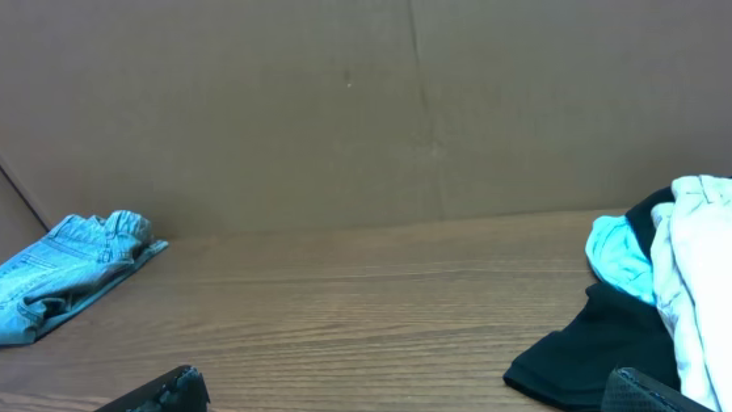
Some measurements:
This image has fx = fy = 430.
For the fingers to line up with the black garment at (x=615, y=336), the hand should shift 17.1cm right.
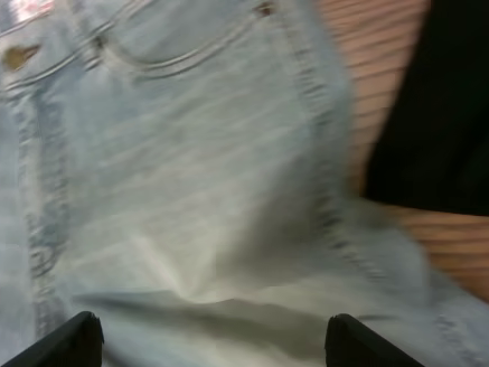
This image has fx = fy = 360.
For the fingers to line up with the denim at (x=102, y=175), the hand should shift 8.3cm left.
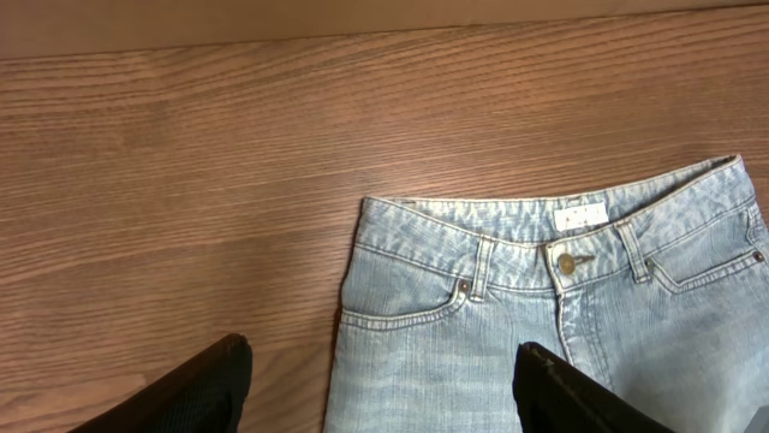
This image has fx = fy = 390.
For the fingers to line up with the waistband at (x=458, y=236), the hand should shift 6.1cm right.
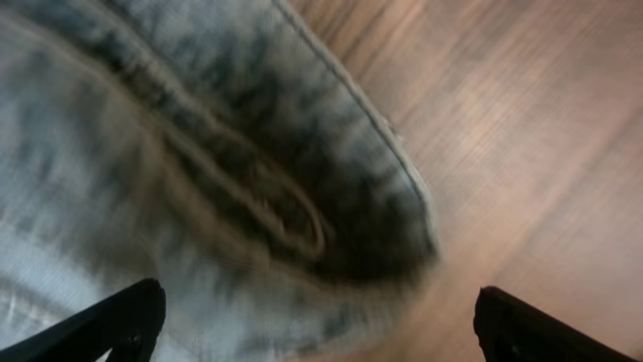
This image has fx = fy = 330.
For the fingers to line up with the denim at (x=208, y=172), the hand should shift 5.2cm left.
